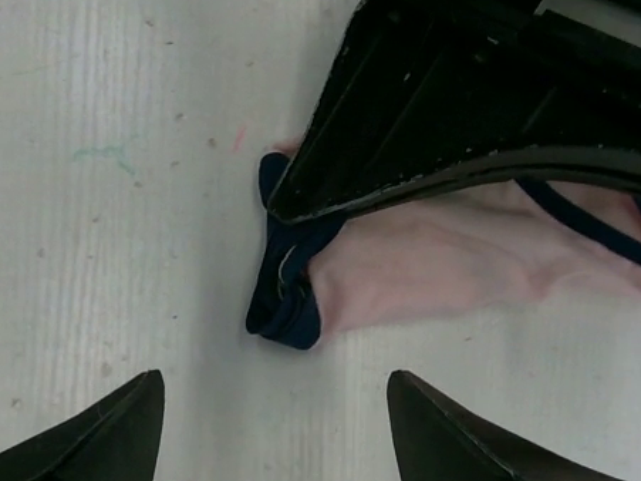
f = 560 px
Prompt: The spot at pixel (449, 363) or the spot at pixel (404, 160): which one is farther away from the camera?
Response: Farther: the spot at pixel (449, 363)

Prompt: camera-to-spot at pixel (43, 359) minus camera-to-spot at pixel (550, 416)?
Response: My estimate is -1.2 inches.

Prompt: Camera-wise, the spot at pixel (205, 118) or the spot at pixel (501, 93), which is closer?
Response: The spot at pixel (501, 93), by the look of it.

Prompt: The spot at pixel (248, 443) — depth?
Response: I'd estimate 8.3 inches.

